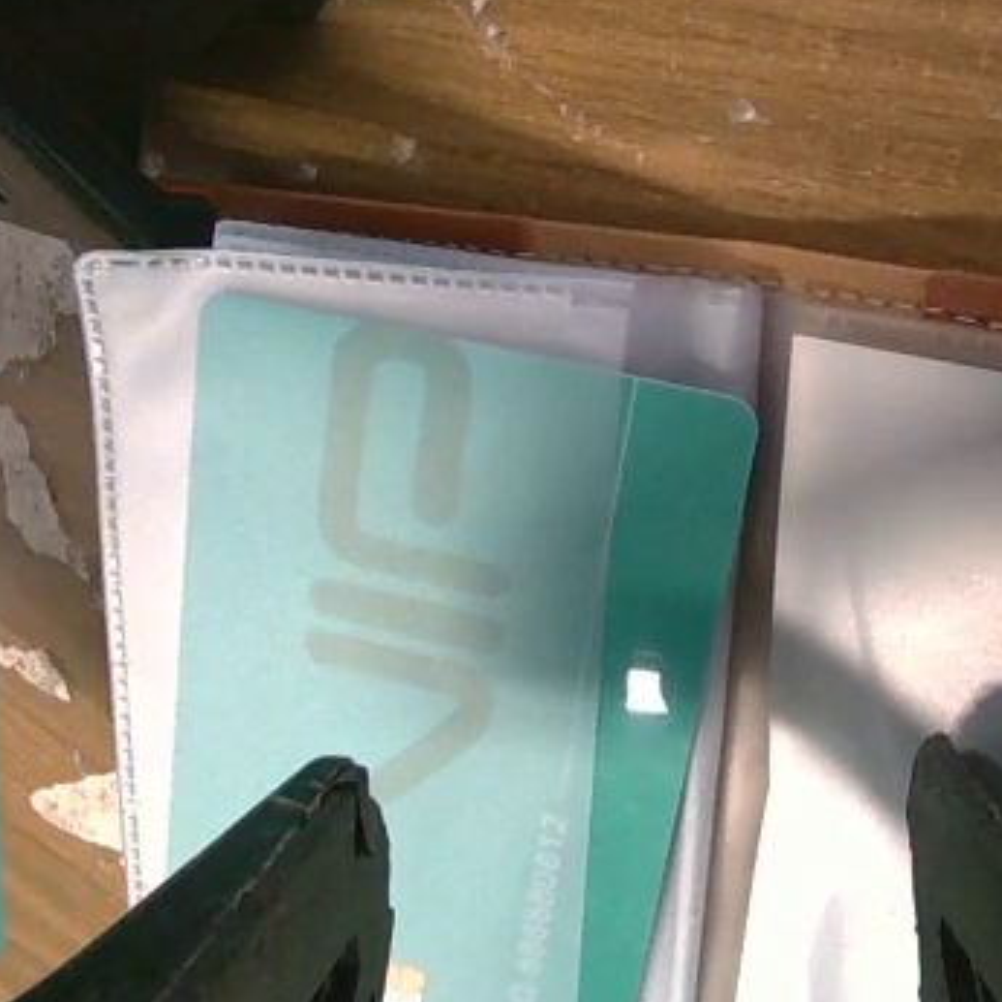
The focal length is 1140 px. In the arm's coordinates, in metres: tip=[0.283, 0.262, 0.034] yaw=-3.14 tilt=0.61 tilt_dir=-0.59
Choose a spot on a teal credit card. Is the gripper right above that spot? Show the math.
Teal credit card: pixel (460, 547)
Going straight down, the gripper lands at: (726, 755)
Gap right in the image ~ -0.024 m
Gap up in the image ~ 0.020 m
Image right, in the arm's axes = (cos(yaw), sin(yaw)) = (cos(-3.14), sin(-3.14)) = (-1.000, -0.002)
Image up, in the arm's axes = (-sin(yaw), cos(yaw)) = (0.002, -1.000)
Move = gap right * image right + gap up * image up = -0.024 * (-1.000, -0.002) + 0.020 * (0.002, -1.000) = (0.024, -0.020) m
Target = tip + move = (0.283, 0.262) + (0.024, -0.020) = (0.307, 0.242) m
Length of the move = sqrt(0.024**2 + (-0.020)**2) = 0.031 m
Lined up (within 0.02 m)? 0.031 >= 0.02, so no
